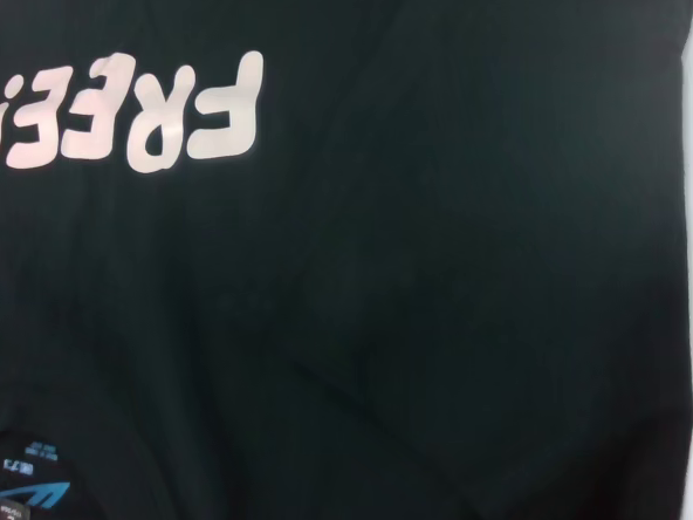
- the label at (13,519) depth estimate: 29.2 centimetres
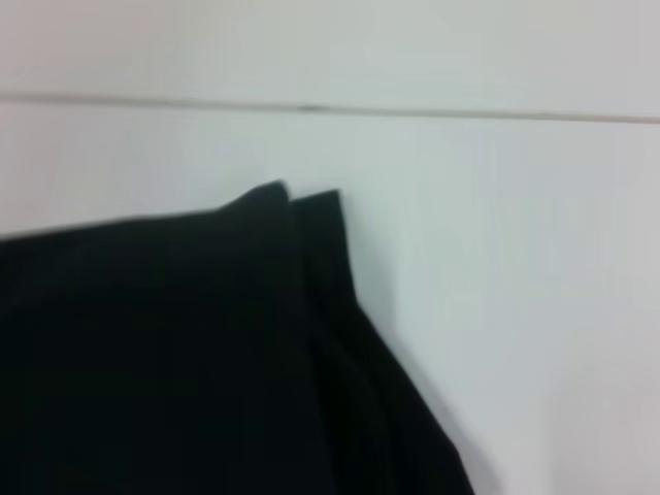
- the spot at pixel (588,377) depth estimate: 26.2 centimetres
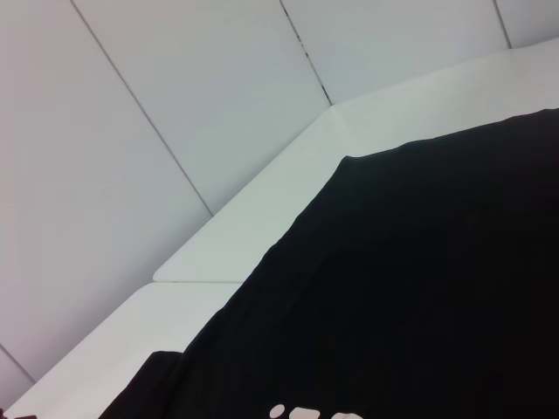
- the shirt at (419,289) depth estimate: 46.0 centimetres
